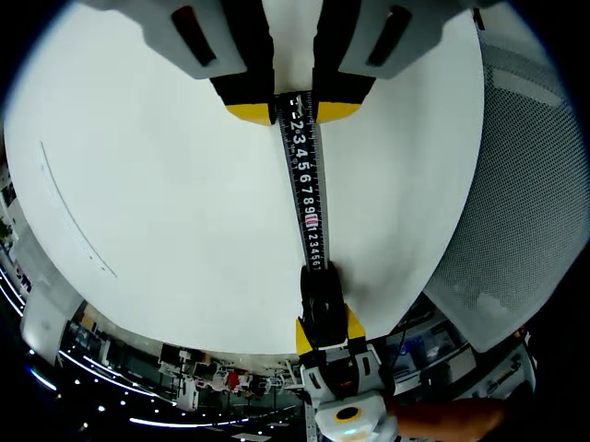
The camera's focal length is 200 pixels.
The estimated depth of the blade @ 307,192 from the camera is 15 centimetres.
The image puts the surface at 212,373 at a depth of 317 centimetres.
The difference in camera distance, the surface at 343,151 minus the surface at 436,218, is -5 centimetres.
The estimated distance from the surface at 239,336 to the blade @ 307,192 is 41 centimetres.
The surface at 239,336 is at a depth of 39 centimetres.
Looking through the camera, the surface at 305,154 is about 13 centimetres away.
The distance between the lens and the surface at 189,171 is 15 centimetres.
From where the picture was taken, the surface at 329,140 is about 14 centimetres away.
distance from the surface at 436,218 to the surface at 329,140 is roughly 17 centimetres
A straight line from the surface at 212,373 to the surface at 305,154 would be 523 centimetres long.
